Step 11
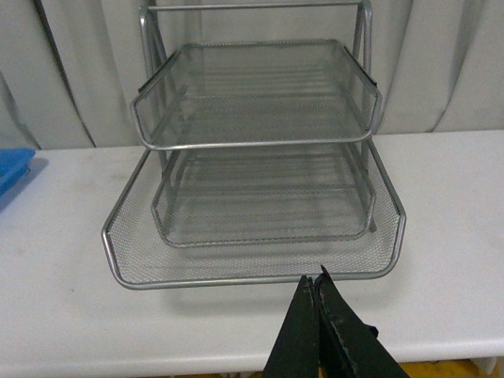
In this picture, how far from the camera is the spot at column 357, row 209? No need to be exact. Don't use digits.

fifty-four centimetres

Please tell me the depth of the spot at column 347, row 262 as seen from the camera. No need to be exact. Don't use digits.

thirty-four centimetres

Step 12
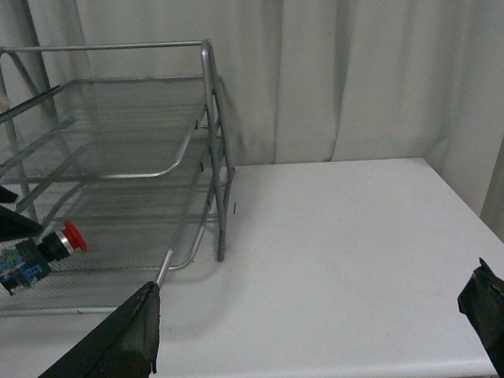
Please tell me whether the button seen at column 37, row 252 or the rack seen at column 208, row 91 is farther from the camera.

the rack

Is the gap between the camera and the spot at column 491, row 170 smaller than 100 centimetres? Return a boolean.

true

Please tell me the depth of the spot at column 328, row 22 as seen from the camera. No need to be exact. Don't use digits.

sixty-two centimetres

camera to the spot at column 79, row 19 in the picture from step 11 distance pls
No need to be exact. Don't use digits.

sixty-two centimetres

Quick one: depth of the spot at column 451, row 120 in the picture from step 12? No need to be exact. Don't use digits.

seventy-one centimetres

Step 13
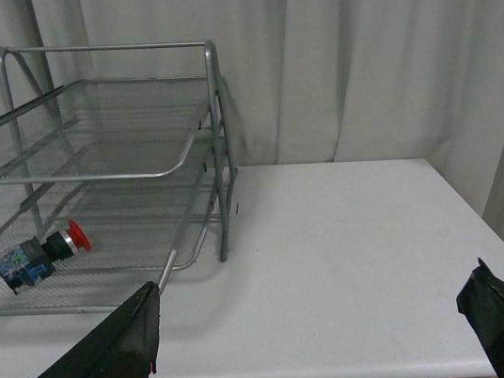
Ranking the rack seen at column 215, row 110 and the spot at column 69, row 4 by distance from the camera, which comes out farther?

the spot at column 69, row 4

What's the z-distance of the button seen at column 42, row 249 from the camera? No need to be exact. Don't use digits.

thirty-six centimetres

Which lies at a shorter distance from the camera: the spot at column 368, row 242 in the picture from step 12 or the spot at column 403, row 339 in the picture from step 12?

the spot at column 403, row 339 in the picture from step 12

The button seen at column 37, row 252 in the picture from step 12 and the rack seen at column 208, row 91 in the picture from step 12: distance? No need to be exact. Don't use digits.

twenty-eight centimetres

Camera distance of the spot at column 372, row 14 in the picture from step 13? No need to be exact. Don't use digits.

sixty-one centimetres

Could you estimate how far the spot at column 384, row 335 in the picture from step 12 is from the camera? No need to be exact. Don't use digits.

forty centimetres

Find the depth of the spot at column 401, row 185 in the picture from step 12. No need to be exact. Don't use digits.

sixty-eight centimetres

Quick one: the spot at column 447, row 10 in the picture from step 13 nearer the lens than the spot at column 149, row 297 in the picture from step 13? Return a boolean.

false

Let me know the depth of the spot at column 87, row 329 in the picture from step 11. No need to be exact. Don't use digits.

forty centimetres

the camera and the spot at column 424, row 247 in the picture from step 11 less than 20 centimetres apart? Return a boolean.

false

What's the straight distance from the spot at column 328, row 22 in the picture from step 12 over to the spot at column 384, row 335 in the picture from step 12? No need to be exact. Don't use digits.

forty-nine centimetres

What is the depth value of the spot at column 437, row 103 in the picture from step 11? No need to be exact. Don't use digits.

seventy centimetres

